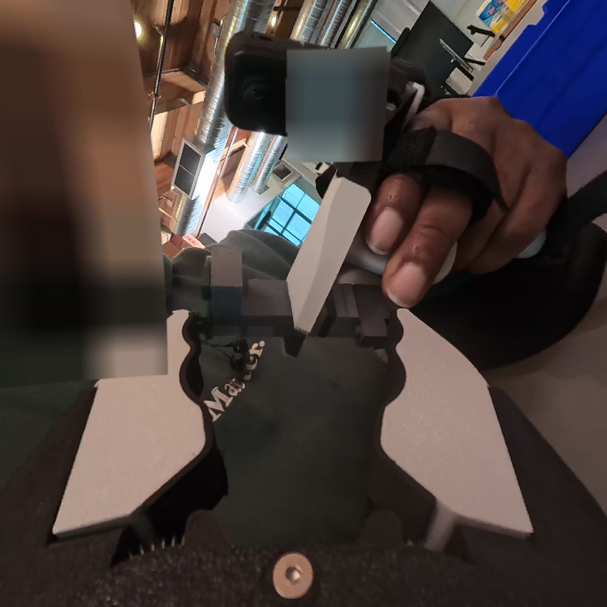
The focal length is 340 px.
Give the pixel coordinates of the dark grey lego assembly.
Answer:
[353,313]

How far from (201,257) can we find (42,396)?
0.630 feet

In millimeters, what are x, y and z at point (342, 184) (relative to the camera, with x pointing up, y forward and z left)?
(41, 126, -13)

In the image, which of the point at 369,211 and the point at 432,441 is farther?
the point at 369,211

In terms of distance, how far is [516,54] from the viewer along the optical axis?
0.540 m

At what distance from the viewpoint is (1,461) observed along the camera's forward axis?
0.186 m

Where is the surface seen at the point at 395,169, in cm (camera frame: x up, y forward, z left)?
(4.8, 13.1, -3.3)

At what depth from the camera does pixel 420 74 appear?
0.203 metres

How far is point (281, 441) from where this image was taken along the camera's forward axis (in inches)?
8.73

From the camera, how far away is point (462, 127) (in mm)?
152

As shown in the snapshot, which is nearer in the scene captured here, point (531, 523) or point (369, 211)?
point (531, 523)

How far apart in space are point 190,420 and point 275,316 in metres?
0.055

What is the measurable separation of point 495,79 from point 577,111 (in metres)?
0.216

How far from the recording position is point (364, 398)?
246 mm

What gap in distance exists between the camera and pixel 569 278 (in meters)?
0.214

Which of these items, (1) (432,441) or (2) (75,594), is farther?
(1) (432,441)

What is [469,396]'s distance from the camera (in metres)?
0.085

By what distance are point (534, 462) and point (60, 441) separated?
99mm
